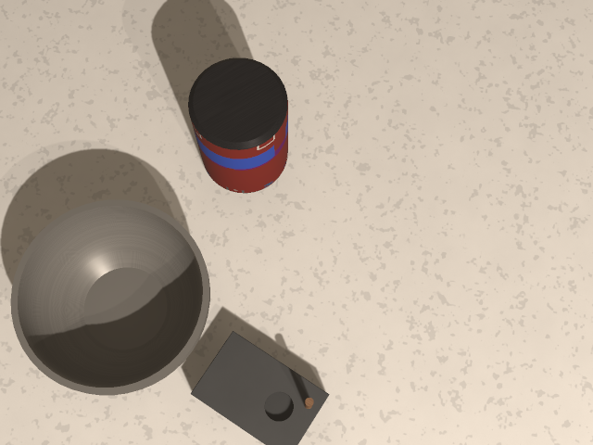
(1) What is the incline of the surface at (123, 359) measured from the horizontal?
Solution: roughly 35°
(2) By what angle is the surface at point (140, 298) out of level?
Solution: roughly 0°
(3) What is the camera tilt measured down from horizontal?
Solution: roughly 74°
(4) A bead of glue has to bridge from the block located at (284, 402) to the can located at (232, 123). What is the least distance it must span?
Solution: roughly 4.7 inches
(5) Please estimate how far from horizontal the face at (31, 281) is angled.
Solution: roughly 77°
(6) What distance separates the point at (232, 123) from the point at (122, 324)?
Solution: roughly 7.5 inches
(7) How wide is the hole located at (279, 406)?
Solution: roughly 0.9 inches
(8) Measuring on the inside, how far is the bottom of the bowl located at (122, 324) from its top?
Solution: roughly 2.3 inches
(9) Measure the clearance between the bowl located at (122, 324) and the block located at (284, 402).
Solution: roughly 0.8 inches
